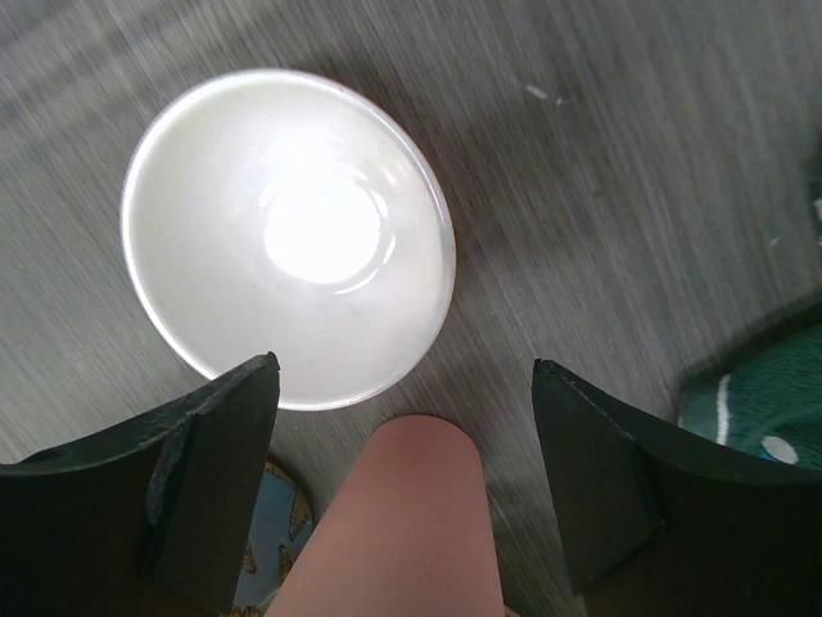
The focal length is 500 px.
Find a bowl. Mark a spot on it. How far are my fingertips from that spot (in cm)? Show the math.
Where the fingertips would meet: pixel (403, 368), depth: about 14.9 cm
Bowl: pixel (287, 221), depth: about 21.3 cm
Forward = object depth - fingertip depth = 21.3 - 14.9 = 6.4 cm
Right of the fingertips: about -5.0 cm
Down from the fingertips: about -5.4 cm
Distance = sqrt(forward^2 + right^2 + down^2) = sqrt(6.4^2 + (-5.0)^2 + (-5.4)^2) = 9.8 cm
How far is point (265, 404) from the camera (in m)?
0.135
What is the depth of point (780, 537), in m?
0.052
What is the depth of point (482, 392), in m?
0.240
